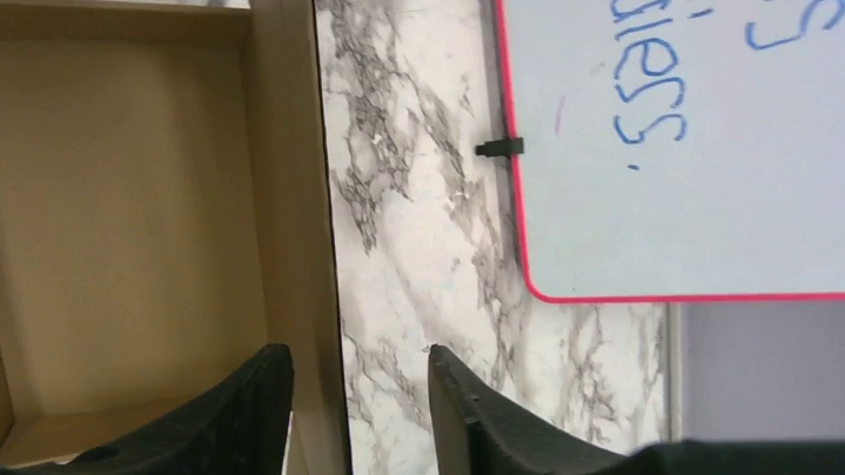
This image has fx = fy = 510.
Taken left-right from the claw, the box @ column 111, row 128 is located 6.7 in left.
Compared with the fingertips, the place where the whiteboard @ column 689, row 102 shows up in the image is higher.
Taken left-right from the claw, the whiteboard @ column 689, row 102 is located 8.9 in right.
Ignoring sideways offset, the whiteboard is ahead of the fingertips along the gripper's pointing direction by 9.6 in.
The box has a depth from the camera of 13.2 in.
